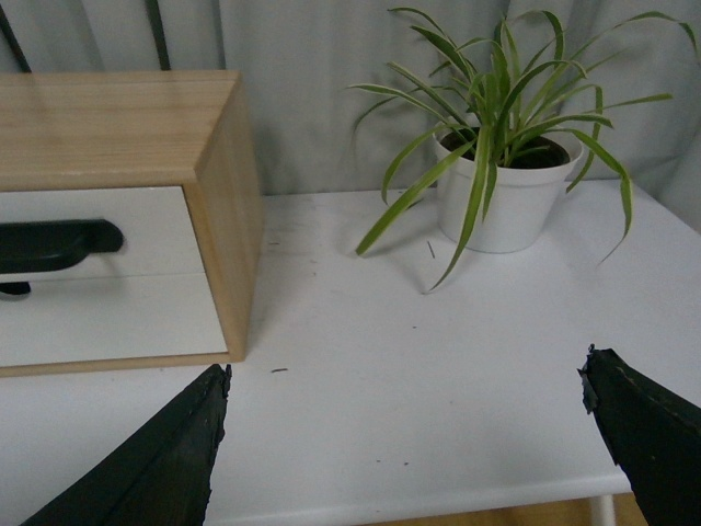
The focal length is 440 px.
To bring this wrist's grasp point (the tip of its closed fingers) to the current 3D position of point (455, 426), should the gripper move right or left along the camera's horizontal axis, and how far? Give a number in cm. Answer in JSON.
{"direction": "right", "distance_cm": 8.4}

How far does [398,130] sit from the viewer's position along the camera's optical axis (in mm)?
639

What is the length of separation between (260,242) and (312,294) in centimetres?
12.1

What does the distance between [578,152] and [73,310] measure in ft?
1.826

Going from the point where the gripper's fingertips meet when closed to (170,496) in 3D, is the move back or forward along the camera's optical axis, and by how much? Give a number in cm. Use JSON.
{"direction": "back", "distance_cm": 2.5}

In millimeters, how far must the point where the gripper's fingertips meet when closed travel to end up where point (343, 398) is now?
325

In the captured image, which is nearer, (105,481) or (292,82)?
(105,481)

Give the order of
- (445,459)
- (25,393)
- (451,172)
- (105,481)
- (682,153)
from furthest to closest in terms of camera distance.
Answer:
(682,153) → (451,172) → (25,393) → (445,459) → (105,481)

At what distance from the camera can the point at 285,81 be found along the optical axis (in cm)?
57.3

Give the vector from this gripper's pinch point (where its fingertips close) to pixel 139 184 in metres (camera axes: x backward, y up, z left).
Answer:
(-0.201, 0.081, 0.155)

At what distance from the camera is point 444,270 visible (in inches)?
21.92

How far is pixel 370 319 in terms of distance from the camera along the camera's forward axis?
489 mm

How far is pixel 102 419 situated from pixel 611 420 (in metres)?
0.419

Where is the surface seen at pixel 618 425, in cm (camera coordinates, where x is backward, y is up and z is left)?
(-8.9, -3.3, -5.5)

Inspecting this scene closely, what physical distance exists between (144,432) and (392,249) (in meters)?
0.524

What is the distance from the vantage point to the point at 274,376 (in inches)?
16.83

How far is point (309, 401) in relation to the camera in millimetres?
405

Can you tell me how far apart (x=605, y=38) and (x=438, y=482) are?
22.39 inches

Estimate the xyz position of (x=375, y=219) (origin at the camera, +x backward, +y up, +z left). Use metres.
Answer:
(-0.648, 0.072, -0.036)

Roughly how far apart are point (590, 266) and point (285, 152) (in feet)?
1.475

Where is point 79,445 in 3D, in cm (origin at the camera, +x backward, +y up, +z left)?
(-36.9, -15.1, 23.2)

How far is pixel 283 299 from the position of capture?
20.28 inches

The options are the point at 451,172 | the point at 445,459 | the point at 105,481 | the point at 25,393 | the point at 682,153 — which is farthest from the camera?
the point at 682,153

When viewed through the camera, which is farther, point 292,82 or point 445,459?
point 292,82

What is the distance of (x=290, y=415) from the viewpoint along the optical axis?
0.393 meters

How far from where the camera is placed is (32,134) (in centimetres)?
35.1

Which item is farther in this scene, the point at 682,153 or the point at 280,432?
the point at 682,153
